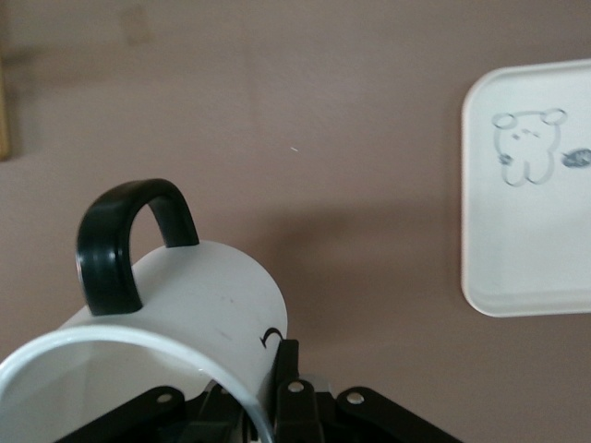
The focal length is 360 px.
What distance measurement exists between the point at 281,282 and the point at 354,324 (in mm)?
83

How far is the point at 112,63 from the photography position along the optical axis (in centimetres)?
31.6

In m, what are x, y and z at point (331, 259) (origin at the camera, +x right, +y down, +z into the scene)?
(0.031, 0.033, 0.341)

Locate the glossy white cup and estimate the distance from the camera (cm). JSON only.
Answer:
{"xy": [185, 313], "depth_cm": 12.3}

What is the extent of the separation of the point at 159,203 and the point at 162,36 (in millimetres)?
237

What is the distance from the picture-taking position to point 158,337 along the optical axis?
110 millimetres

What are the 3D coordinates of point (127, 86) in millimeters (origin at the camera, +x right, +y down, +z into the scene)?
(-153, -125, 319)

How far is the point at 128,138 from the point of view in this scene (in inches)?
12.92

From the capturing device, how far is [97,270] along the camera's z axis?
10.5 cm

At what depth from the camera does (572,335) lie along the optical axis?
0.34m

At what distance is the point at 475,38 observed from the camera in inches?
11.64

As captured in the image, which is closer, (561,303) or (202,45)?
(202,45)

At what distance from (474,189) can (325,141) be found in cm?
14.0

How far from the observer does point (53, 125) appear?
329 millimetres

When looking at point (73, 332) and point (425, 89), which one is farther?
point (425, 89)

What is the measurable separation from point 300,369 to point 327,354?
3.2 cm

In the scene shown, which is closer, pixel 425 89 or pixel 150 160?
pixel 425 89

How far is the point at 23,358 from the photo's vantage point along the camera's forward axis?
0.351 ft
